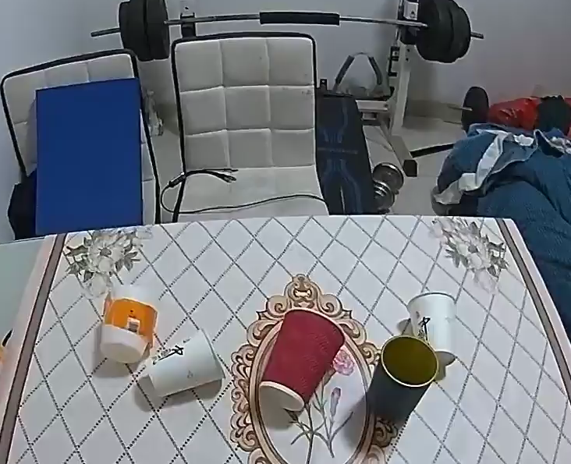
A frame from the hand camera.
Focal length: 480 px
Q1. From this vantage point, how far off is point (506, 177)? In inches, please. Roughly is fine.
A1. About 70 in.

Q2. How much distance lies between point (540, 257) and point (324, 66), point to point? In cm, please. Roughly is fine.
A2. About 152 cm.

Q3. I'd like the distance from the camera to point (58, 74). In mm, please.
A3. About 1233 mm.

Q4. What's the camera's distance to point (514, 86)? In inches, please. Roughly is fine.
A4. About 104 in.

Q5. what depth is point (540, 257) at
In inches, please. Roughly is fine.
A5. About 58 in.

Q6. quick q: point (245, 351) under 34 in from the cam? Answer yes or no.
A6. Yes.

